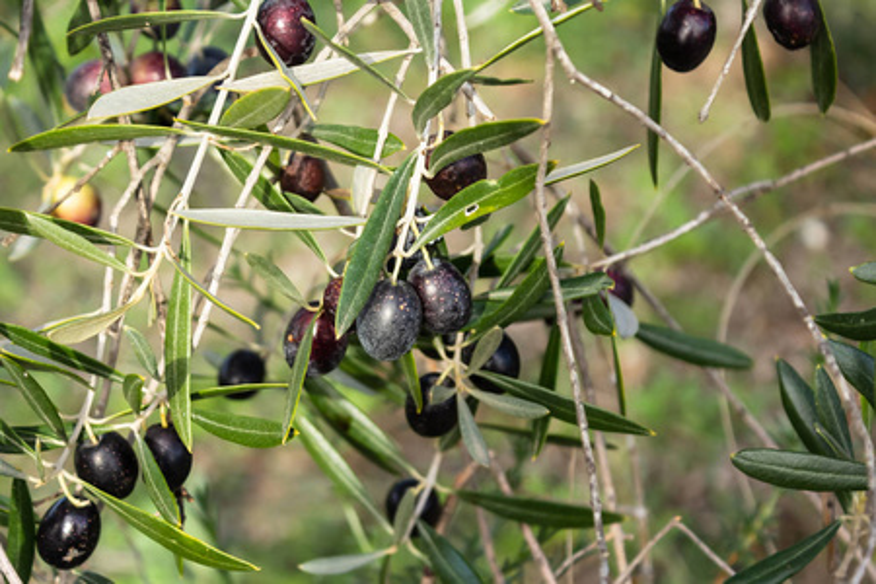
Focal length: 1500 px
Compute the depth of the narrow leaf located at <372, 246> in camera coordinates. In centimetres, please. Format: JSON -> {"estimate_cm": 35.8}
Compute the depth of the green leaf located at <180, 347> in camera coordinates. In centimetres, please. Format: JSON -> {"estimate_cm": 38.0}
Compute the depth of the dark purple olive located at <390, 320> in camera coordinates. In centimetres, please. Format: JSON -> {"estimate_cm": 36.4}
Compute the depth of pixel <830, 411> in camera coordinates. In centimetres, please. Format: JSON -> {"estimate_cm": 41.2}
